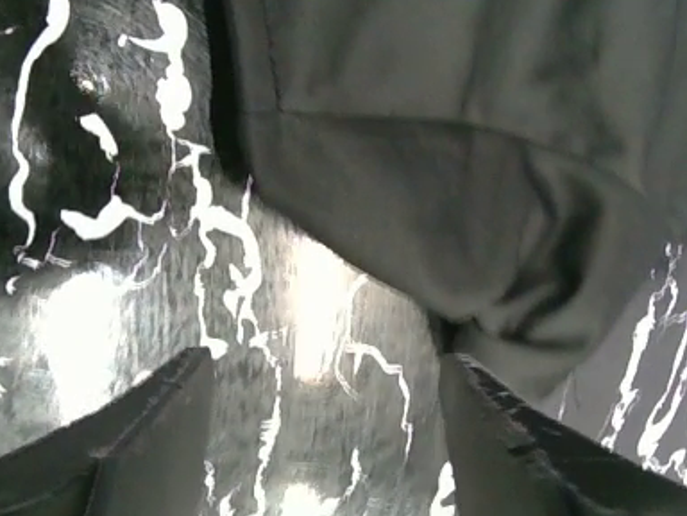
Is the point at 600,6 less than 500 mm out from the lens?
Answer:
Yes.
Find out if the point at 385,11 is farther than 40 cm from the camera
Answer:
No.
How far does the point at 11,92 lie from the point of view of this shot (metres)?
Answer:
0.151 m.
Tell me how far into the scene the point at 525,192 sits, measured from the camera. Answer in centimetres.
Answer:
24.2 cm.
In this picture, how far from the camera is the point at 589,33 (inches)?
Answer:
9.2 in.
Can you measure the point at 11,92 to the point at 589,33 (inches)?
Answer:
7.1 in.
